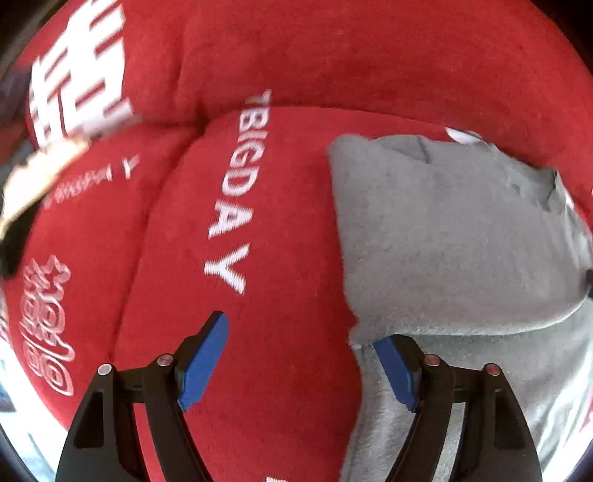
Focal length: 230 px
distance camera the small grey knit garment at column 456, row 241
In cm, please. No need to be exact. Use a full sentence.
The estimated depth of the small grey knit garment at column 456, row 241 from the camera is 11 centimeters.

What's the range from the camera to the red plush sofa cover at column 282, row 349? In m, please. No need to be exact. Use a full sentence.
The depth of the red plush sofa cover at column 282, row 349 is 0.12 meters.

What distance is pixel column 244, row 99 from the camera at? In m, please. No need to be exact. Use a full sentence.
The estimated depth of pixel column 244, row 99 from the camera is 0.20 meters.

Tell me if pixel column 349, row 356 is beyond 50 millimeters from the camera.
Yep.

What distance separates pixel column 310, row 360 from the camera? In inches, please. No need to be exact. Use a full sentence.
From the lens, pixel column 310, row 360 is about 5 inches away.

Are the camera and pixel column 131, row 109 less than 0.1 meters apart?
Nope.

